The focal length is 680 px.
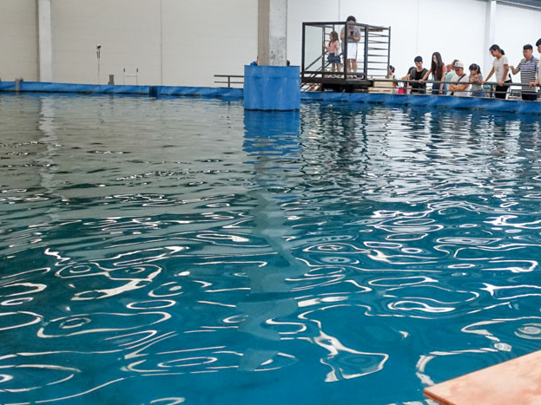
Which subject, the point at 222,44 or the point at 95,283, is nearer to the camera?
the point at 95,283

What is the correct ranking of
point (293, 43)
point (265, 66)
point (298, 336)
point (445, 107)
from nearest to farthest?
point (298, 336) < point (265, 66) < point (445, 107) < point (293, 43)

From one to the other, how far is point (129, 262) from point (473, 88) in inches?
676

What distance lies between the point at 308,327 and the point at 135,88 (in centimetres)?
2054

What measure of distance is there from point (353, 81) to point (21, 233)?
17.6m

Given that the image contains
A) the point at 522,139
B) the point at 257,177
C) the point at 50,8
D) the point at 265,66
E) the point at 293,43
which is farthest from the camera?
the point at 293,43

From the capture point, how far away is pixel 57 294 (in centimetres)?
313

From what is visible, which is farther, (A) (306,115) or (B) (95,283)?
(A) (306,115)

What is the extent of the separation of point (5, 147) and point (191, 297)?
5.40 m

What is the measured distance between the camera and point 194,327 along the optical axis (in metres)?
2.74

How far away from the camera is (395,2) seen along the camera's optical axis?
93.5 ft

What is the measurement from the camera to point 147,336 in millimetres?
2663

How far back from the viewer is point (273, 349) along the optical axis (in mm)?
2520

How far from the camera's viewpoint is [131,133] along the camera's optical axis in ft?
31.7

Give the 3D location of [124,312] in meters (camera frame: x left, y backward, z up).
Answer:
(0.58, -2.91, -0.44)

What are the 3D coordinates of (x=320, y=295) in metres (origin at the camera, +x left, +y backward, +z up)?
(-0.23, -3.06, -0.41)

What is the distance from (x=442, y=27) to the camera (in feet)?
98.3

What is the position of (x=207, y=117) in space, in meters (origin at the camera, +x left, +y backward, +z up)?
(1.18, -13.22, 1.63)

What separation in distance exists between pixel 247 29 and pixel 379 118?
43.3ft

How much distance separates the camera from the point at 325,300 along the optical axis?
3.00m

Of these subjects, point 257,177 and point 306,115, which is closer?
point 257,177

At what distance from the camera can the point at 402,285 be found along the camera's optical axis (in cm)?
319

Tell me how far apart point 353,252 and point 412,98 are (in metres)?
15.6
